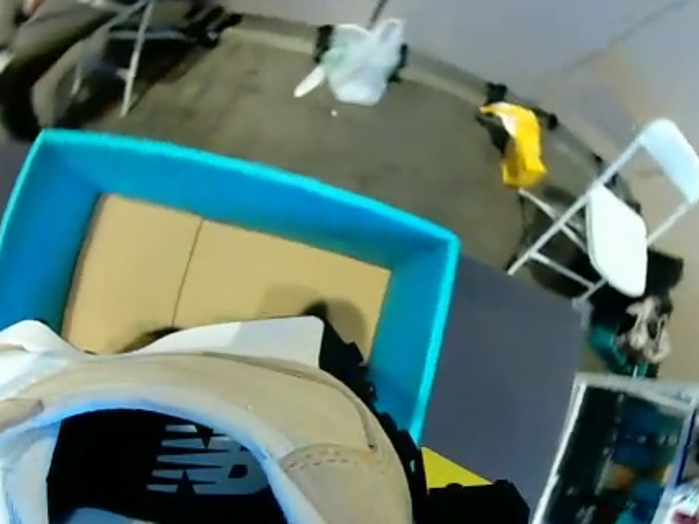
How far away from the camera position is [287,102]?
1.25 m

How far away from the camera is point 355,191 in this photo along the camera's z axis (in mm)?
1226

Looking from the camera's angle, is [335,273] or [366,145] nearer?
[335,273]

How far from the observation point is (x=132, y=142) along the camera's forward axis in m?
0.21

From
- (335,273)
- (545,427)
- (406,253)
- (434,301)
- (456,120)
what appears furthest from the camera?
(456,120)

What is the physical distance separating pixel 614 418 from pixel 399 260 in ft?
4.11

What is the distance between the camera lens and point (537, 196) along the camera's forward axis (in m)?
1.43

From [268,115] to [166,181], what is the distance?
108.7 cm

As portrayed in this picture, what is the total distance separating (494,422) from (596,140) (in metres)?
1.77

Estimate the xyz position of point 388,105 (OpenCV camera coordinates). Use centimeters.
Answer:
(13.9, -65.7, 133.9)

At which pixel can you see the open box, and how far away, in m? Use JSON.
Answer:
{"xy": [414, 332], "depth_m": 0.258}

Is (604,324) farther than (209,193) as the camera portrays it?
Yes

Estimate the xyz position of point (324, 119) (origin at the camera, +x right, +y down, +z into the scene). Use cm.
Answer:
(-11.0, -55.7, 126.5)

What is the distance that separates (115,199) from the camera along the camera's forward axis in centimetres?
32.3

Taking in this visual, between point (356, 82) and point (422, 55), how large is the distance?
368mm

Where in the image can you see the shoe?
[178,414]

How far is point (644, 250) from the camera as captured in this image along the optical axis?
0.99m

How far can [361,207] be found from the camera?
23.7 centimetres

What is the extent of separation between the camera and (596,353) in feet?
4.40
